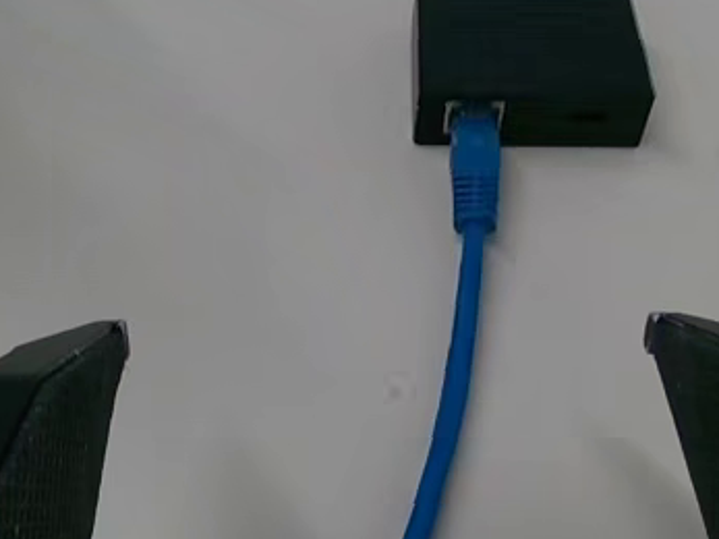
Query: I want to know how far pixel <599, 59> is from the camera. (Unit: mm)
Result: 201 millimetres.
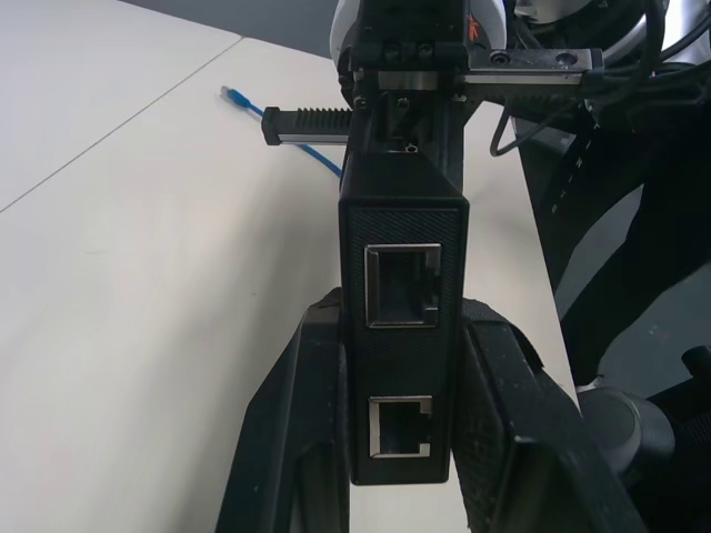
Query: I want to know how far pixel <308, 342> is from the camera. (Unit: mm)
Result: 74 millimetres.
